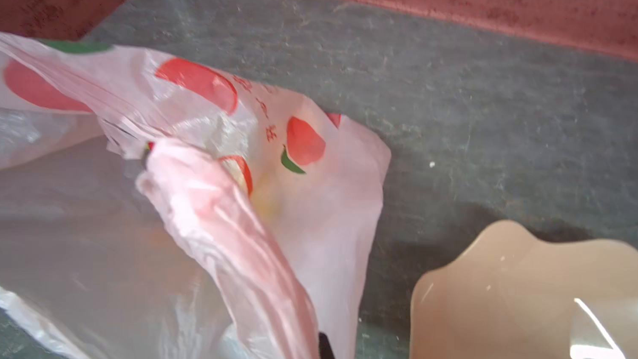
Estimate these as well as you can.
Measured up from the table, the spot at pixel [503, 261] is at 4.3 cm.
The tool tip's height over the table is 21.0 cm.
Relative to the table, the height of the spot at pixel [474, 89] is 0.0 cm.
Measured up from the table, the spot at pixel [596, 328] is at 2.4 cm.
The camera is 31.6 cm above the table.
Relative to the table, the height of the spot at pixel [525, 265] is 3.9 cm.
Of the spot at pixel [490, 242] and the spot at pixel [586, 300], the spot at pixel [490, 242] is higher.
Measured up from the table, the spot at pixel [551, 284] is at 3.2 cm.
